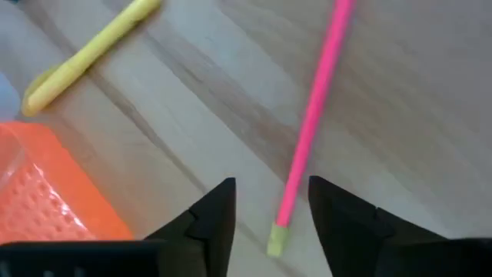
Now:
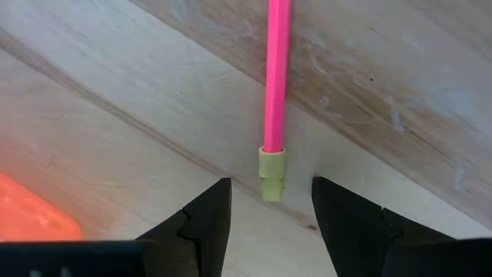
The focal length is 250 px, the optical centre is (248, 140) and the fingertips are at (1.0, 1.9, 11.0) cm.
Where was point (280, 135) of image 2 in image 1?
[287, 214]
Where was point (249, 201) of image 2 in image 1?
[257, 250]
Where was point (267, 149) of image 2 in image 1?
[279, 223]
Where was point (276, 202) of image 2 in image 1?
[276, 257]
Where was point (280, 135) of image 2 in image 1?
[287, 214]
